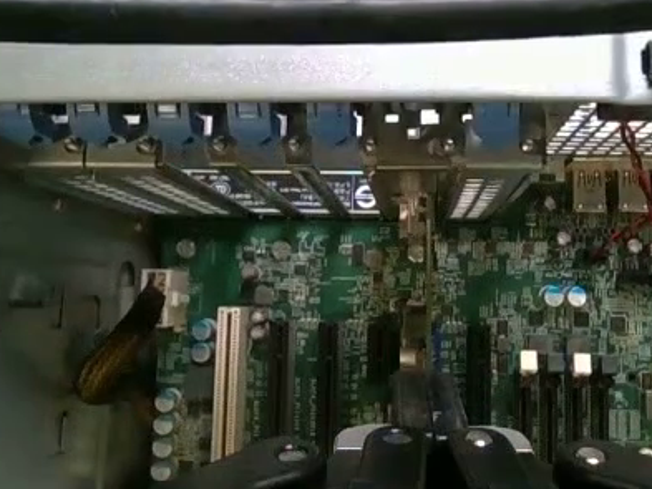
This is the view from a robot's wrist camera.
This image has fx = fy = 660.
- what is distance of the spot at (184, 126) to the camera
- 16.4 cm
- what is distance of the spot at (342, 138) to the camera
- 16.5 cm
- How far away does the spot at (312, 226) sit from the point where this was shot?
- 28.3 cm
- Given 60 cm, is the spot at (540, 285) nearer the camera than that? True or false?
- True
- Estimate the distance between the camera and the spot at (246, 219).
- 28.8 cm
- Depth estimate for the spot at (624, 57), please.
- 12.3 cm
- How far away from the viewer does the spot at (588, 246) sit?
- 26.5 cm
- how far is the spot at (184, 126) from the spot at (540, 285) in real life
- 16.8 cm
